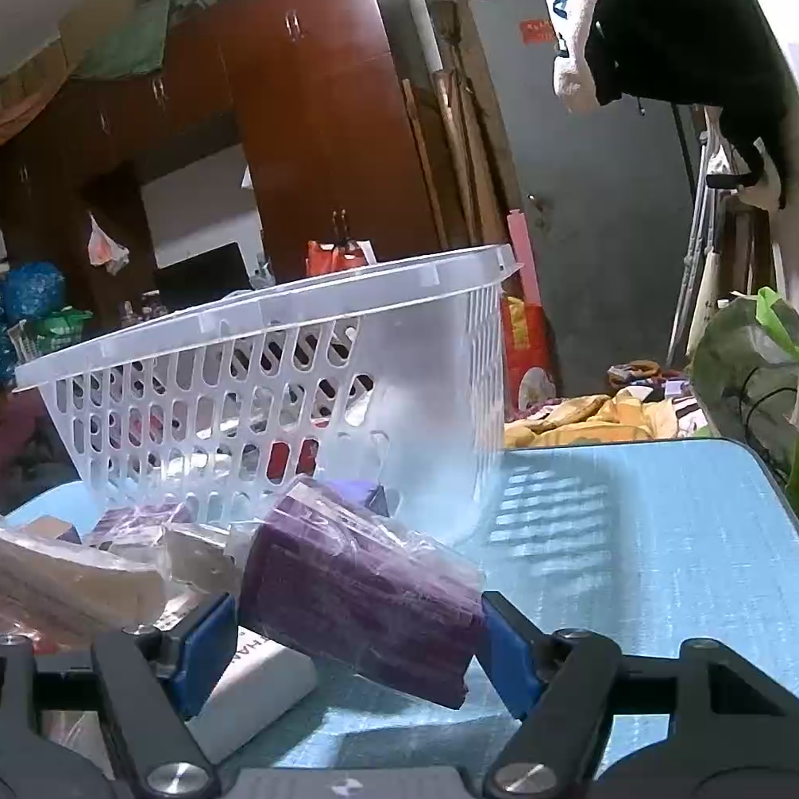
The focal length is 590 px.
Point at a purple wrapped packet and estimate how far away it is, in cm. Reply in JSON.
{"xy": [363, 601], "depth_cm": 12.5}
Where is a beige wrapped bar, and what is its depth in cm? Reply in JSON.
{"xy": [45, 569], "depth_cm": 15.8}
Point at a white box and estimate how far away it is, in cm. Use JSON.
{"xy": [251, 688], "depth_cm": 17.8}
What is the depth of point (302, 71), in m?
2.129
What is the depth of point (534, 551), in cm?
25.6
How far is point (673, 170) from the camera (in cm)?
202.9
